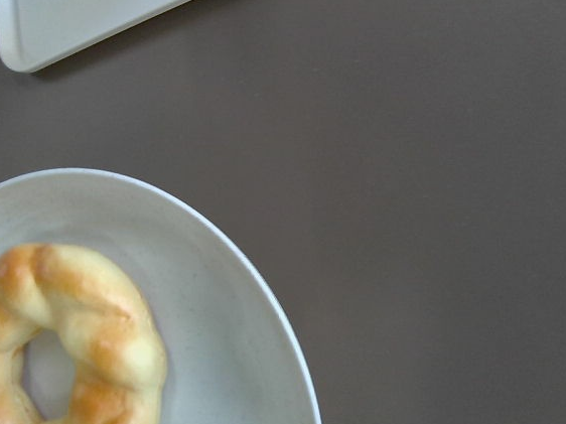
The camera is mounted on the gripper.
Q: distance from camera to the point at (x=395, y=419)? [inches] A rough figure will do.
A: About 10 inches from the camera.
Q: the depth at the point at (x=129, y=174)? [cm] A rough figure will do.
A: I'd say 34 centimetres.
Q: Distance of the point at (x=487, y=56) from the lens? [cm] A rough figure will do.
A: Estimated at 25 centimetres.
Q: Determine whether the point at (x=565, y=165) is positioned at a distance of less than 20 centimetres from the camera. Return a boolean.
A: false
